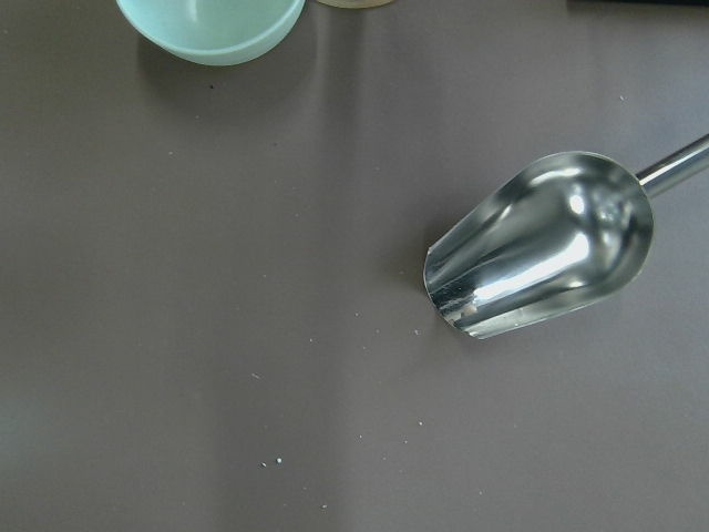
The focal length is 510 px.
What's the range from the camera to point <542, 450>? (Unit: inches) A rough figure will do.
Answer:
Depth: 14 in.
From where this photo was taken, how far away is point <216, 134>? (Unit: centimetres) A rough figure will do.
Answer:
That's 38 cm.
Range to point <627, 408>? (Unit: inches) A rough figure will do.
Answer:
Somewhere near 14 in.
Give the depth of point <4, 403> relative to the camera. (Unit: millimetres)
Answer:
The camera is 368 mm from point <4, 403>.
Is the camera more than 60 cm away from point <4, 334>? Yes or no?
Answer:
no
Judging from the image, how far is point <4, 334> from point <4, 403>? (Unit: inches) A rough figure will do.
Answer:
Around 2 in, point to point.
